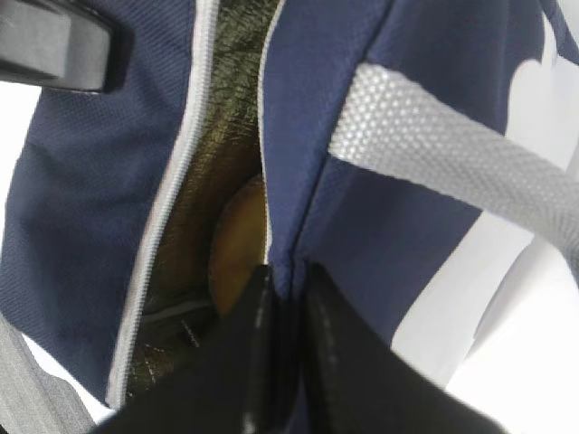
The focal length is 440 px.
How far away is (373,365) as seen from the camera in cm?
7.3

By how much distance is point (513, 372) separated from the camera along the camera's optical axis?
0.265m

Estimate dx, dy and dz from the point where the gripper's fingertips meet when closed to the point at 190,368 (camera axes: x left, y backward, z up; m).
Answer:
(0.015, 0.049, -0.002)

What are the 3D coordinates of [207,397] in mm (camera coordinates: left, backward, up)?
(12, -63, -28)

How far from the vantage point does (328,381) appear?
0.227ft

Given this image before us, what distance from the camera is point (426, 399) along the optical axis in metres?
0.063

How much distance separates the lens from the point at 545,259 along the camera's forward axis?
267 mm

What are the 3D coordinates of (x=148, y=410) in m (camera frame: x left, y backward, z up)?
(0.019, -0.060, -0.028)

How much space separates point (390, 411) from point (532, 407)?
251 mm

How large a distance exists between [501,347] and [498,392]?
0.026 m

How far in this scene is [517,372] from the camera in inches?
10.39

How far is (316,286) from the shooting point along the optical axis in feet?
0.333

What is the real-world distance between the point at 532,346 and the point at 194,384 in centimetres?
25.6

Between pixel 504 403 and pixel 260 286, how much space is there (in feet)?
0.763

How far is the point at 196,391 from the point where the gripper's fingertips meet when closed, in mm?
57

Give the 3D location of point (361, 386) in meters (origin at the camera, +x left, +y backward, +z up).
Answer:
(-0.010, -0.066, -0.028)

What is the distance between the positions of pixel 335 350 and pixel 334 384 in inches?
0.40

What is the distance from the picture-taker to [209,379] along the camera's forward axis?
6.9cm

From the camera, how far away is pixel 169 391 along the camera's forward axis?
0.214 ft
